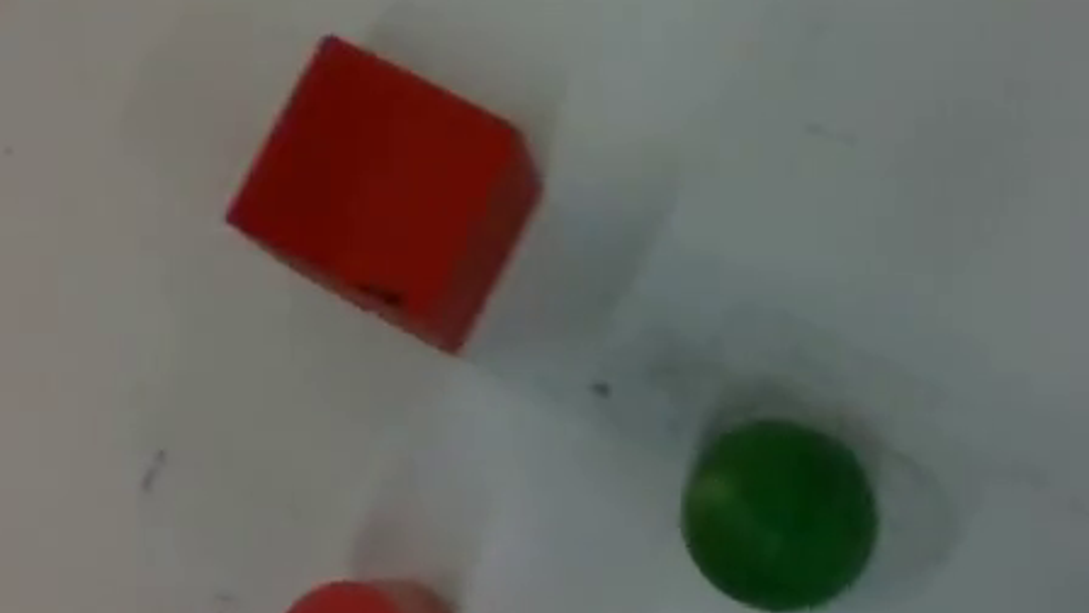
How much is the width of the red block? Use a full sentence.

To fit around the red block, the fingers should spread 2.4 in.

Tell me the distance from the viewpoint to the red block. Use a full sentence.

The red block appears at a camera distance of 12.5 in.

